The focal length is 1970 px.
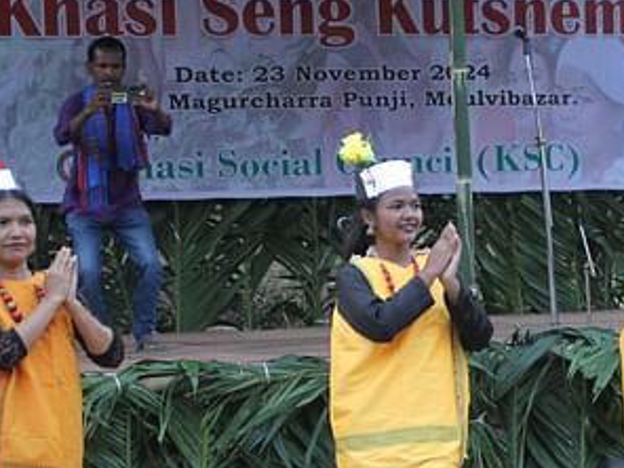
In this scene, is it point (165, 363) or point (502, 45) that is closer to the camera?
point (165, 363)

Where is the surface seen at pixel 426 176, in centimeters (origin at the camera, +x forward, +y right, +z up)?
(1118, 65, 33)

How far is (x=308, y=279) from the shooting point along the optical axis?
11134 millimetres

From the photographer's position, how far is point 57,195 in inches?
414

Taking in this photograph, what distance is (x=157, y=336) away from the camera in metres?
10.6

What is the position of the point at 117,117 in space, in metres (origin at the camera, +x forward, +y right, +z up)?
(9.76, -0.95, 0.57)

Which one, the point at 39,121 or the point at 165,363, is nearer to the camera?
the point at 165,363

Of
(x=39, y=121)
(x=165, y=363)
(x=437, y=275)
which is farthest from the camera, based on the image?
(x=39, y=121)

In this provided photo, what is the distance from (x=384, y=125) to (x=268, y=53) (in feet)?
2.53

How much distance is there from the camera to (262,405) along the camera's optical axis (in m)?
8.58

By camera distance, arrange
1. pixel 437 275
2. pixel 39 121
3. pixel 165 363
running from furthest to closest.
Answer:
pixel 39 121
pixel 165 363
pixel 437 275

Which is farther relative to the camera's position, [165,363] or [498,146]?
[498,146]

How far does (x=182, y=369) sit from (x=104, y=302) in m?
2.02

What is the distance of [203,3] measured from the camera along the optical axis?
10875mm

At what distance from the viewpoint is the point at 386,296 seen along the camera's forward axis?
19.8ft

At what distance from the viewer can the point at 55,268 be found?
5.48m

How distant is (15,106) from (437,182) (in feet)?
7.82

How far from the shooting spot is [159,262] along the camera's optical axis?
989 centimetres

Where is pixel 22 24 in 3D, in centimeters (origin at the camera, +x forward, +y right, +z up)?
(1060, -152, 110)

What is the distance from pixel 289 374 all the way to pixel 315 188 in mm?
2517

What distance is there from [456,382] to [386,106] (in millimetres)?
5167

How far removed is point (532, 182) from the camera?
36.9 ft

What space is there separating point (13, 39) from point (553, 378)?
3.53 meters
